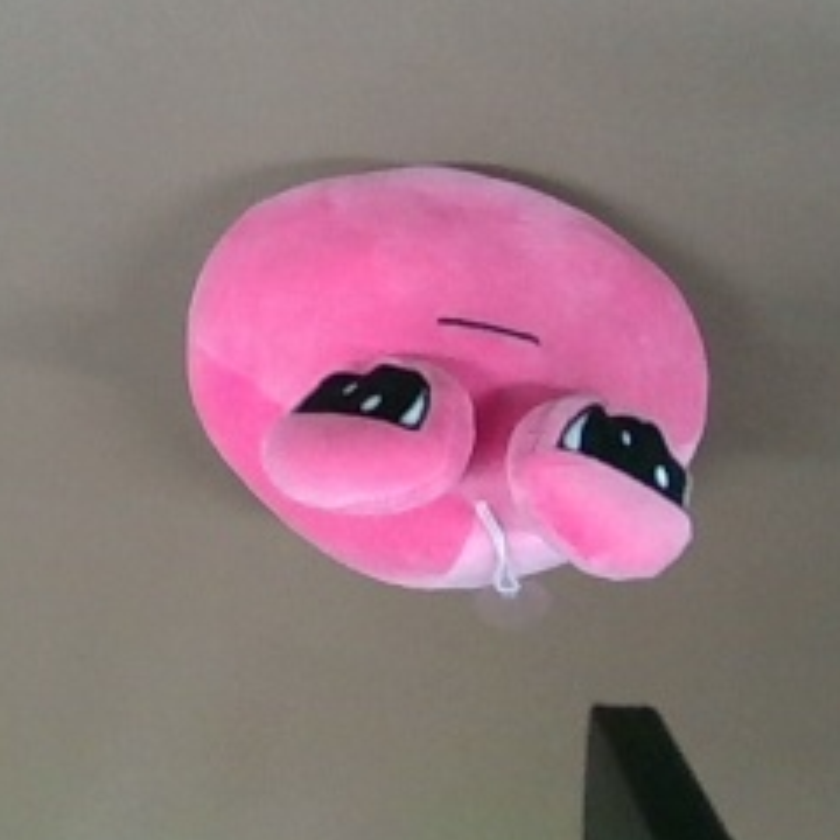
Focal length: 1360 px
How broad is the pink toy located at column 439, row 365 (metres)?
0.183 m, roughly.
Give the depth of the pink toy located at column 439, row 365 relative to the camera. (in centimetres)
Approximately 42.5 cm.
